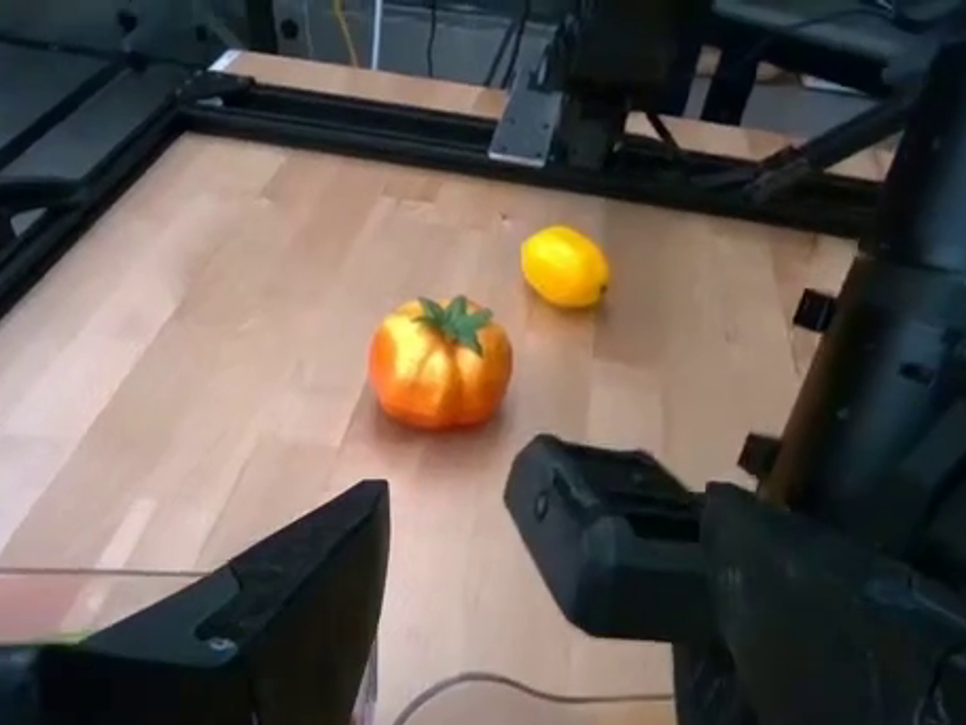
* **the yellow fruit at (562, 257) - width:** 5.8 centimetres.
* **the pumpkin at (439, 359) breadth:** 7.9 centimetres.
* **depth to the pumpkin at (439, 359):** 36.6 centimetres.
